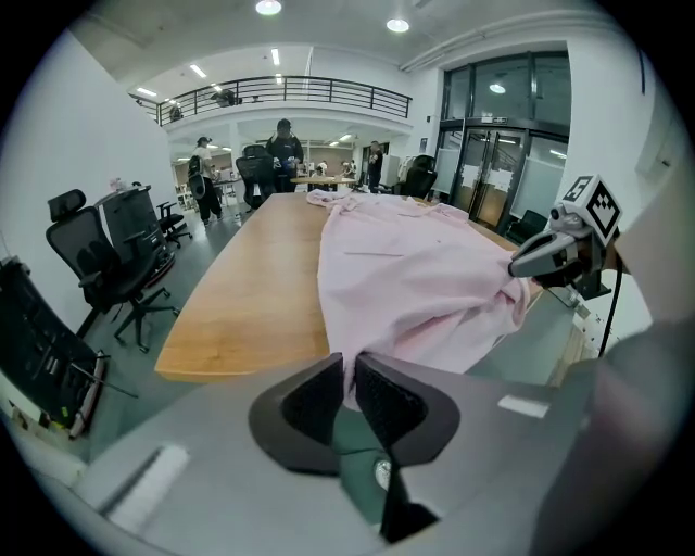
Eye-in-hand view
Q: Find the real distance, not the image one, between the spot at <245, 337> and the spot at <297, 146>. A rough figure will do.
A: Approximately 2.8 m.
Q: Please give distance of the spot at <391, 139> from the spot at <287, 338>. A rough figure will do.
A: Approximately 7.7 m.
Q: How much further from the camera does the spot at <418, 148> appear to be than the spot at <287, 338>? A rough figure will do.
A: Approximately 4.0 m.
Q: Find the distance between the spot at <459, 197> and the spot at <418, 148>. A rough figure will do.
A: Approximately 2.1 m.
Q: How far away does the spot at <391, 139> sit from the point where this was shot? A rough figure will do.
A: Approximately 5.3 m.
Q: Please tell me the depth of the spot at <297, 146> as seen from the camera. A rough figure will do.
A: Approximately 2.0 m.
Q: Which is the closer of the two, the spot at <212, 342> or the spot at <459, 197>?
A: The spot at <212, 342>.
